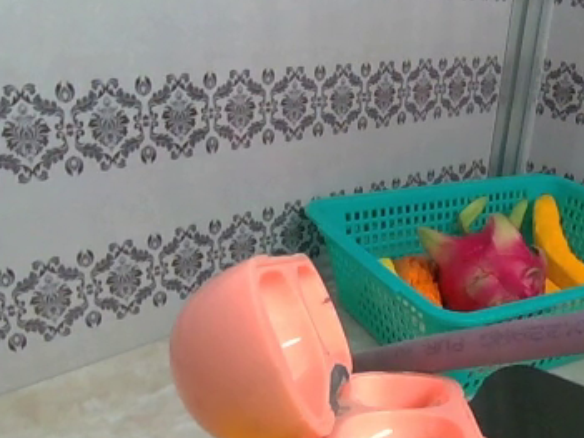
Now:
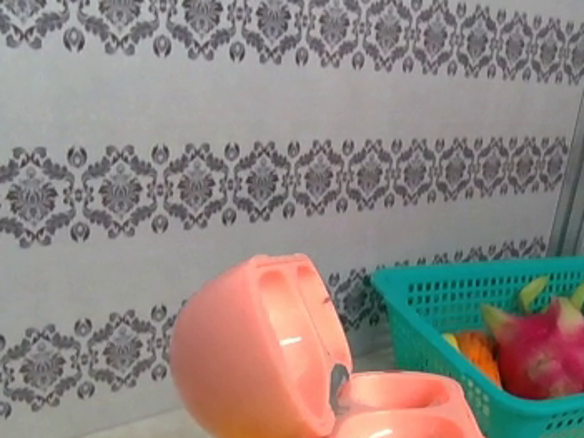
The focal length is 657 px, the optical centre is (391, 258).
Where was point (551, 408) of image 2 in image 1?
[487, 318]
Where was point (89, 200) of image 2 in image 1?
out of view
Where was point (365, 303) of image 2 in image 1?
[303, 237]
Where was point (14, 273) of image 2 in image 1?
out of view
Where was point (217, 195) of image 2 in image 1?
[132, 133]
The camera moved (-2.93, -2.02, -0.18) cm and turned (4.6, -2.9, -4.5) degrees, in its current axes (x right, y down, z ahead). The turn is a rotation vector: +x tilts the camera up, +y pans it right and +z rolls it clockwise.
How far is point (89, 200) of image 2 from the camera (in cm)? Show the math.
In image 1: out of view, so can't triangulate
Estimated depth ≈ 47.2 cm
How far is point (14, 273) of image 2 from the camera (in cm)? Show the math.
In image 1: out of view, so can't triangulate
Estimated depth ≈ 45.5 cm
